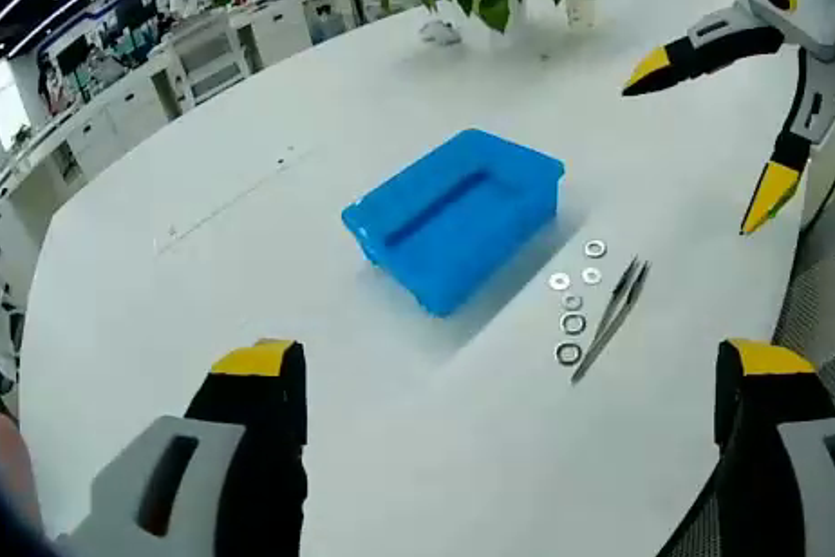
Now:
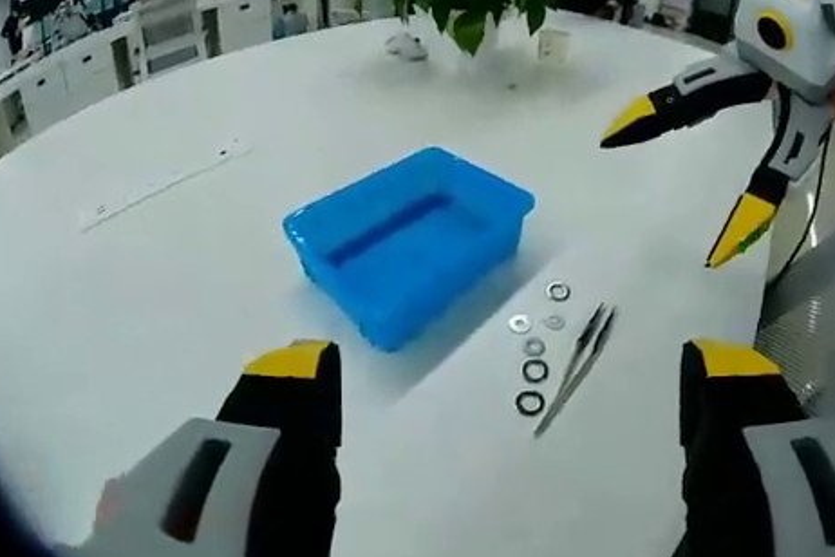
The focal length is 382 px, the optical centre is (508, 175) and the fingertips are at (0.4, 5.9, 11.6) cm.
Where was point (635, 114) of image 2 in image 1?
[649, 67]
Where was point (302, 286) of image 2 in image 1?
[364, 269]
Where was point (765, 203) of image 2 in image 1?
[789, 170]
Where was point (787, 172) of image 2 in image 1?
[808, 136]
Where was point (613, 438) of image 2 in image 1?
[646, 385]
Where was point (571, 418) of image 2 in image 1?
[607, 367]
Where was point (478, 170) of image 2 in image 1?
[512, 145]
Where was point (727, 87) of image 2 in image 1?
[741, 39]
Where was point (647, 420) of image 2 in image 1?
[681, 368]
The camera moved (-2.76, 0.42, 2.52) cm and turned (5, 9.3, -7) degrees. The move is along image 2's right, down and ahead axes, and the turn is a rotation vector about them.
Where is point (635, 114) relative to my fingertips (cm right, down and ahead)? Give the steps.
Match in image 1: (649, 67)
Lens distortion: too large to triangulate
Estimated depth ~ 26.4 cm
Right of the camera ~ 9.2 cm
Down from the camera ~ -4.4 cm
From the fingertips = (right, down, depth) - fingertips = (9.2, -4.4, 26.4) - (0.4, 5.9, 11.6) = (8.8, -10.3, 14.8) cm
Would the fingertips close on that exact spot? no
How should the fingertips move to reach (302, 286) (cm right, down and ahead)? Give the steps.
Match in image 1: (364, 269)
Lens distortion: too large to triangulate
Estimated depth ~ 26.3 cm
Right of the camera ~ -16.3 cm
Down from the camera ~ 8.8 cm
From the fingertips = (right, down, depth) - fingertips = (-16.3, 8.8, 26.3) - (0.4, 5.9, 11.6) = (-16.7, 2.9, 14.7) cm
Would the fingertips close on that exact spot? no
